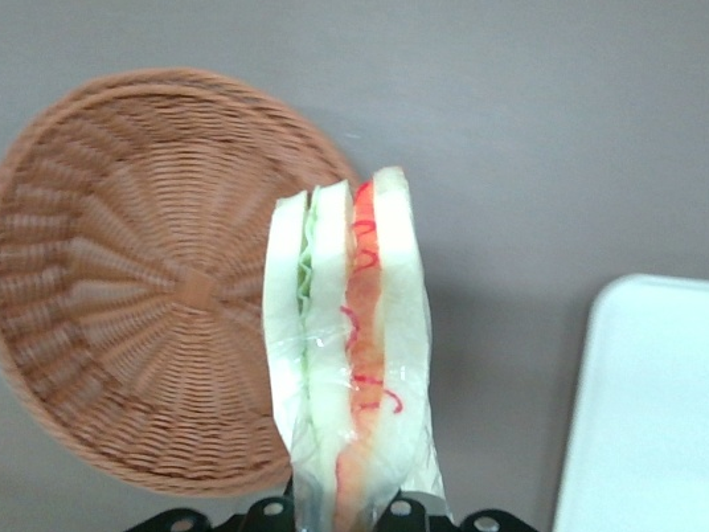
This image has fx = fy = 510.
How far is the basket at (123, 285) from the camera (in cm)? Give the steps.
True size ≈ 28.6 cm
Edges: (104, 469), (198, 71)
Size in pixels = √((198 - 104)² + (469 - 71)²) = 409 px
Depth = focal length × true size / size in pixels = 510 × 28.6 / 409 = 35.7 cm
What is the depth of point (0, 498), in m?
0.449
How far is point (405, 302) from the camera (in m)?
0.152
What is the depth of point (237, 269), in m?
0.379
